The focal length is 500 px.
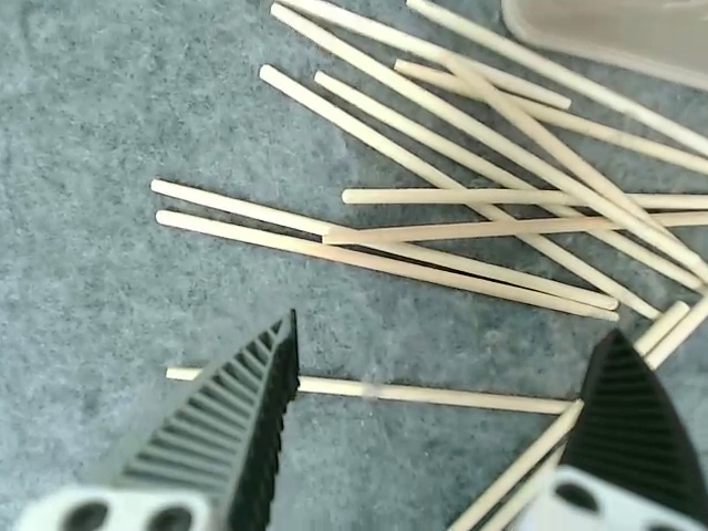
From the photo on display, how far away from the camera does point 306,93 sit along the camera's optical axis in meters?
0.178

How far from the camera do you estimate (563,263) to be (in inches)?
7.53

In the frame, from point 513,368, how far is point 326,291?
0.079 metres

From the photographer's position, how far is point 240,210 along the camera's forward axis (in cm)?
18.2

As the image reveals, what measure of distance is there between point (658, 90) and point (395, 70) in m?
0.096

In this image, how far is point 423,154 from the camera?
18.4 centimetres

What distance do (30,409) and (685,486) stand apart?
205 millimetres

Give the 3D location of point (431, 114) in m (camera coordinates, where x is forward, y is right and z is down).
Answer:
(0.182, 0.032, -0.053)

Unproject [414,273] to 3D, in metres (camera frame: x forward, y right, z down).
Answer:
(0.188, 0.026, 0.005)

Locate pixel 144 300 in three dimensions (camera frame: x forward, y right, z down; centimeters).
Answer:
(18.6, -7.4, 1.4)

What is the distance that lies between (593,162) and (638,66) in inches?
1.40

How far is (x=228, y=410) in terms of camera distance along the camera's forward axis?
0.312 ft

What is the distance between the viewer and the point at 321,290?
18.8 cm

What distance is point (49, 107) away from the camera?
175 millimetres

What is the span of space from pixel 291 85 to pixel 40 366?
0.138 meters

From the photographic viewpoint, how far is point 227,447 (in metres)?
0.087

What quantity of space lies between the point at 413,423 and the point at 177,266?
0.109 m

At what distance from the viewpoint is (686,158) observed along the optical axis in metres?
0.187
